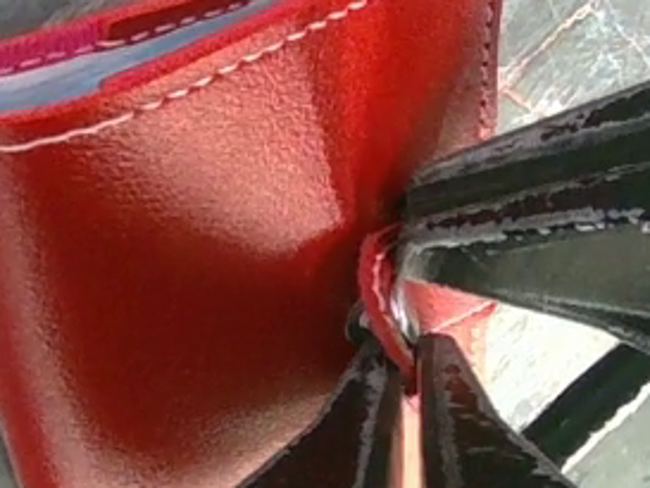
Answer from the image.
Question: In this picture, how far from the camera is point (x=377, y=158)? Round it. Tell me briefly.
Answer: Estimated at 13 cm.

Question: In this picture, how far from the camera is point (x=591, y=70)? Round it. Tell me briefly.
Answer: Estimated at 18 cm.

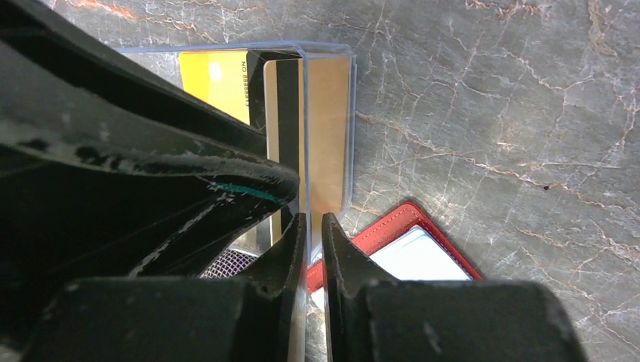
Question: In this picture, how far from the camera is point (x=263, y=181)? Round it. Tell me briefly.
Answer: Estimated at 10 cm.

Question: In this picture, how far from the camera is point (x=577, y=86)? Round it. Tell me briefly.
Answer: Estimated at 13 cm.

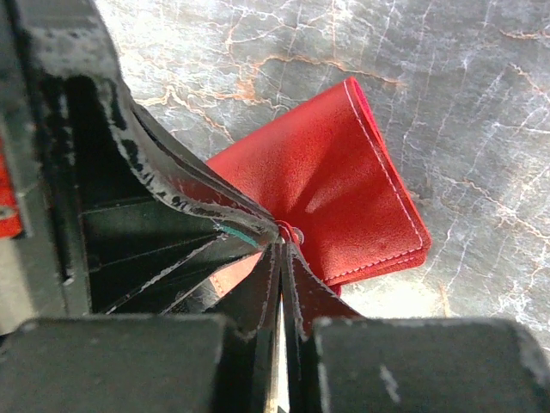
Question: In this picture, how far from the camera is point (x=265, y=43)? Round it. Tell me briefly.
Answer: Estimated at 16 cm.

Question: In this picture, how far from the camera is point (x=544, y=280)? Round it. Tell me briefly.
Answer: Estimated at 13 cm.

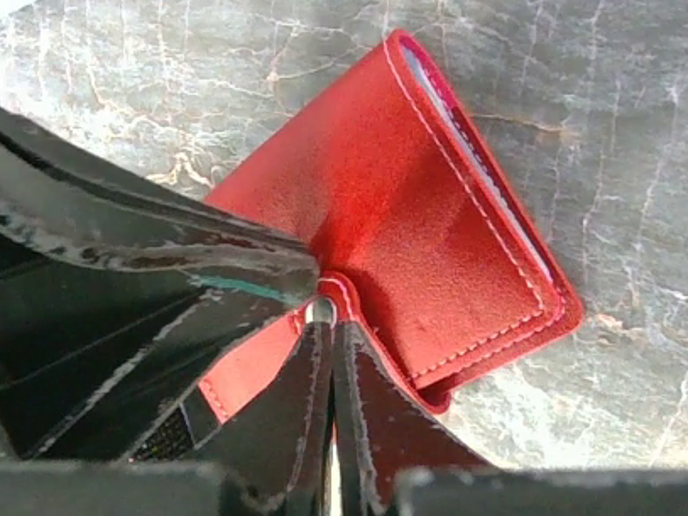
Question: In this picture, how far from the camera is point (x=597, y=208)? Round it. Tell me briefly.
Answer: Estimated at 16 cm.

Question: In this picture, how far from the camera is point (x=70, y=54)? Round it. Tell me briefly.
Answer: Estimated at 24 cm.

